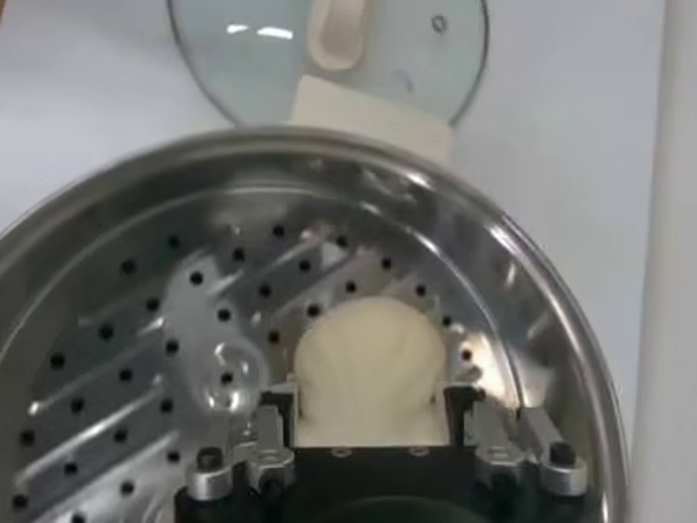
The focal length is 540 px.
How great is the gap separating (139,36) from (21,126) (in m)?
0.12

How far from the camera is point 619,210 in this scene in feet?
1.74

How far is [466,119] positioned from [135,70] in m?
0.29

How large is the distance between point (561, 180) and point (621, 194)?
7.0 cm

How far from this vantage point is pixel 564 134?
524mm

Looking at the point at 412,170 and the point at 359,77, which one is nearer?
the point at 412,170

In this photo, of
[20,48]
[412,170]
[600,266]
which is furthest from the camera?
[600,266]

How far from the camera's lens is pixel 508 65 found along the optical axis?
0.52 meters

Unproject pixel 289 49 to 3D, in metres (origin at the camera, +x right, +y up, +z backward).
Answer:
(-0.051, 0.181, -0.463)

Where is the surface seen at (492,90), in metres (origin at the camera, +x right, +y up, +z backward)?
(0.136, 0.161, -0.509)

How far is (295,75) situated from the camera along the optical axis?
18.15 inches

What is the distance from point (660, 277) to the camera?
527 millimetres

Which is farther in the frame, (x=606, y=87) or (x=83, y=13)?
(x=606, y=87)

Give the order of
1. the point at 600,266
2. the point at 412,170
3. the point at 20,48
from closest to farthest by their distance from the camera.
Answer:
the point at 412,170
the point at 20,48
the point at 600,266

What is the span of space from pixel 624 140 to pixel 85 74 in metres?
0.50

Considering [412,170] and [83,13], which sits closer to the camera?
[412,170]

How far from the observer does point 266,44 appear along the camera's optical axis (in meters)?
0.46

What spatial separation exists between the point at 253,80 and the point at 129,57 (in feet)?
0.33

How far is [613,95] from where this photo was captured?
546 mm

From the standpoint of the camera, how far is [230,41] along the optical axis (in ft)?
1.48

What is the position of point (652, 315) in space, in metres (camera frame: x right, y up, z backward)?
(0.297, -0.053, -0.523)

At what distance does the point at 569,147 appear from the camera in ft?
1.72

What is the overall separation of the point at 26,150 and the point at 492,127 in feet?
1.29
